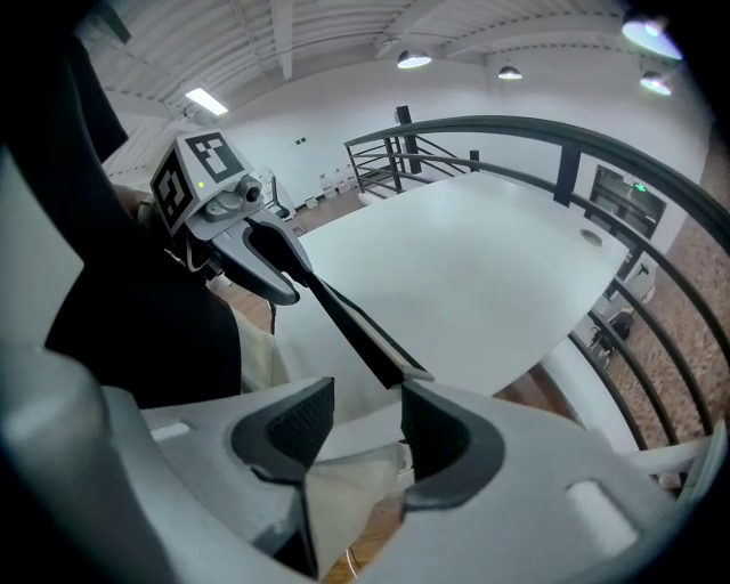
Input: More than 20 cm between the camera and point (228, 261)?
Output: No
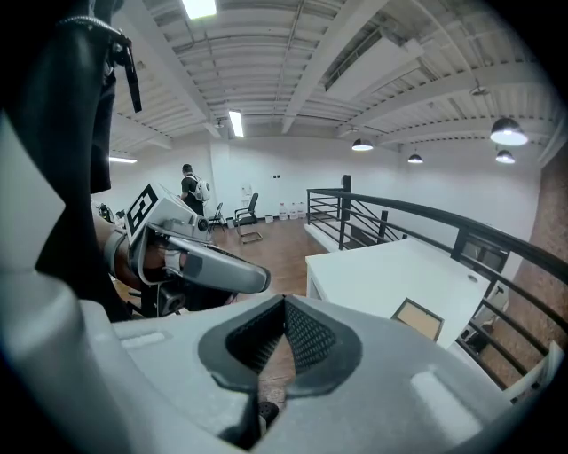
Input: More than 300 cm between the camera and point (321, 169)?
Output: Yes
